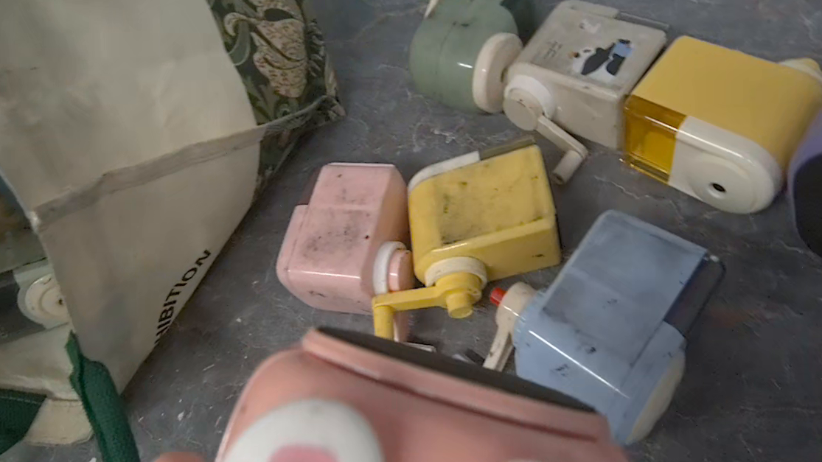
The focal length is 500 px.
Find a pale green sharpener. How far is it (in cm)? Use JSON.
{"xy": [479, 8], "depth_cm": 34.2}
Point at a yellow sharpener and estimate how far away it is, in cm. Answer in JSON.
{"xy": [479, 199], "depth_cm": 28.4}
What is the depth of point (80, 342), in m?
0.28
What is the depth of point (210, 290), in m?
0.38
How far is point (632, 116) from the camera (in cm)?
28.2
